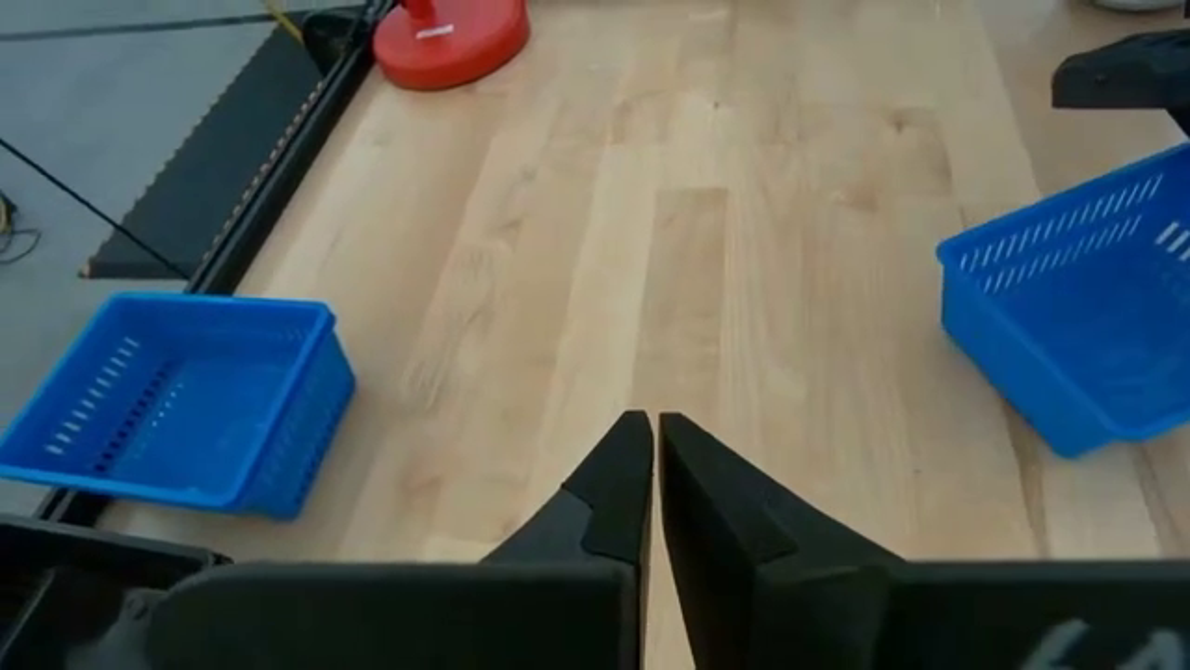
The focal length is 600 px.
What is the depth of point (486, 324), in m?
0.38
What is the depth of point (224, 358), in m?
0.38
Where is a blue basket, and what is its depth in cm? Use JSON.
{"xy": [183, 412], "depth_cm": 36.5}
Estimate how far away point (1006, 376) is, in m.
0.28
